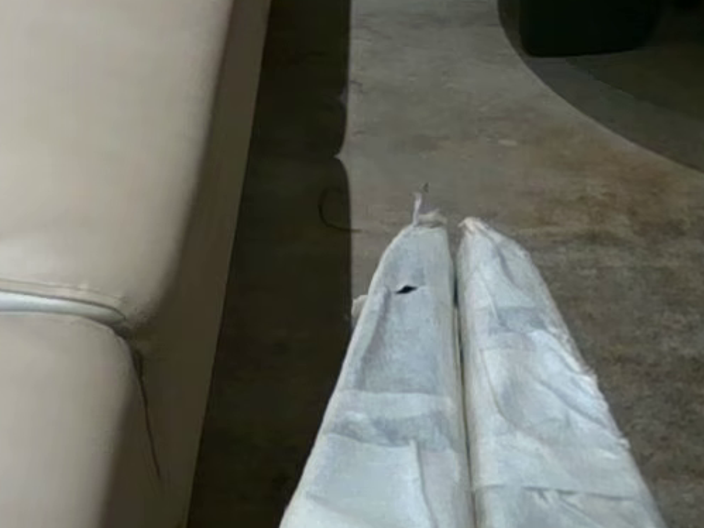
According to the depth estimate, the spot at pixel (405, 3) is 168cm from the camera.
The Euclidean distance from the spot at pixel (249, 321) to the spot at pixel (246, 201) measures 22cm.
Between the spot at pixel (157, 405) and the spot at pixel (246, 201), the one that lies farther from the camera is the spot at pixel (246, 201).
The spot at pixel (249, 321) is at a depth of 106cm.
